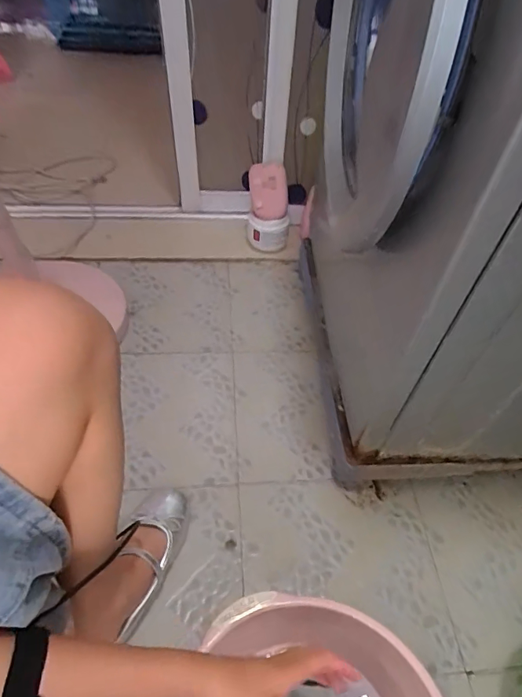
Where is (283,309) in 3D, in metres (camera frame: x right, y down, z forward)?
(0.053, -0.075, 1.024)

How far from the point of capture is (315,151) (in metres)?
1.069

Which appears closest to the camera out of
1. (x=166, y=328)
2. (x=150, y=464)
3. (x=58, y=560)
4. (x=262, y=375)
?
(x=58, y=560)

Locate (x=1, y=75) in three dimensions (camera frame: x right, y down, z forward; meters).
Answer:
(-0.948, -0.967, 1.808)

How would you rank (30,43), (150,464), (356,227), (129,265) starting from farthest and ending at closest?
1. (30,43)
2. (129,265)
3. (150,464)
4. (356,227)

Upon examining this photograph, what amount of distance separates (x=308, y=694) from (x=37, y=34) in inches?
90.84

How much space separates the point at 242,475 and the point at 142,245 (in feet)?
2.159

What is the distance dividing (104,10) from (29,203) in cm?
92.4

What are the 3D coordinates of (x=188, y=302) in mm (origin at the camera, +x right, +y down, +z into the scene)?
(-160, -90, 1008)

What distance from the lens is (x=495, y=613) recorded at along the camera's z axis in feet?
1.955

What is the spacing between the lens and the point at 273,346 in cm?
93.3

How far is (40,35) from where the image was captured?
6.125 ft

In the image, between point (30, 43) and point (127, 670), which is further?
point (30, 43)

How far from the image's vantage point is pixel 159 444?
0.769 meters

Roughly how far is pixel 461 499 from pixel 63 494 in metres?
0.645

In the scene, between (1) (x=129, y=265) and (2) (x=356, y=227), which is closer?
(2) (x=356, y=227)

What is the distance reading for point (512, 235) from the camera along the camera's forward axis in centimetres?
36.8

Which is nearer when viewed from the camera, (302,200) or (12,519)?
(12,519)

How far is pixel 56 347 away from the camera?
12.23 inches

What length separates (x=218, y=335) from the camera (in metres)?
0.948

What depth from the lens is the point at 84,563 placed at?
38.1 cm

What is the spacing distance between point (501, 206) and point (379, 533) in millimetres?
522

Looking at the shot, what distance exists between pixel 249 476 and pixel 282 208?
0.671 m
